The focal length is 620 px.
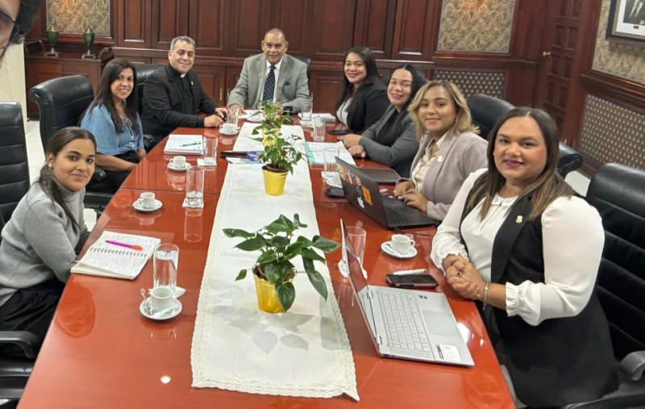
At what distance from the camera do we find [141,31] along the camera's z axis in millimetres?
6133

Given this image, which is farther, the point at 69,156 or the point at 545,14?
the point at 545,14

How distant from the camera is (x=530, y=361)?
5.77 feet

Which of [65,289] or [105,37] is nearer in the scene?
[65,289]

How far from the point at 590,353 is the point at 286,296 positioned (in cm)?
90

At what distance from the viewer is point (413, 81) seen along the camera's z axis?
3365mm

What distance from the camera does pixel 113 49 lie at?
6.09m

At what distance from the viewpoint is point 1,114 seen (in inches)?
99.2

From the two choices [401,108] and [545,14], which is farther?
[545,14]

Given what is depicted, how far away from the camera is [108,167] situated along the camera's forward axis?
333 cm

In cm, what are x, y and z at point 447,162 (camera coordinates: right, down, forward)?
(53, -18, 268)

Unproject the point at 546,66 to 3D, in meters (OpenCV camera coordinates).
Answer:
(2.44, -1.51, 6.82)

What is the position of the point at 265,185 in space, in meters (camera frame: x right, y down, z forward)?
(-0.23, -0.08, 2.55)

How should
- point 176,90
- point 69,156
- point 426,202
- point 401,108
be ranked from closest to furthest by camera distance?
point 69,156, point 426,202, point 401,108, point 176,90

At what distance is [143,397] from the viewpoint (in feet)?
3.99

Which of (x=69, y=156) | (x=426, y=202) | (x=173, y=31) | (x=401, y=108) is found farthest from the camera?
(x=173, y=31)

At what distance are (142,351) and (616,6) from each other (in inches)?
206

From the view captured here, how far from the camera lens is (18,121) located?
8.39ft

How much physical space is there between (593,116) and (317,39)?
2734 millimetres

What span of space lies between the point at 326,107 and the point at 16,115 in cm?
410

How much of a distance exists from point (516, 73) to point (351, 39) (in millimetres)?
1977

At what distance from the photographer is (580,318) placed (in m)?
1.78

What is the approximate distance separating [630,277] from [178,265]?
1.38m
